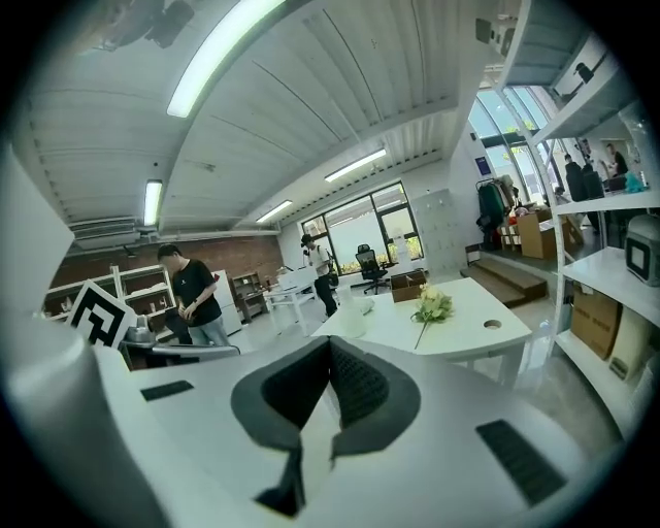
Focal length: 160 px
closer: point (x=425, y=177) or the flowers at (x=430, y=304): the flowers at (x=430, y=304)
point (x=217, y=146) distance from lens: 4.8 feet
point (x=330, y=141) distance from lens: 7.0 feet
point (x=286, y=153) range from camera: 6.9 feet
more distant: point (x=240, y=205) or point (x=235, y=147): point (x=240, y=205)
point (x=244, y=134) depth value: 4.8 feet
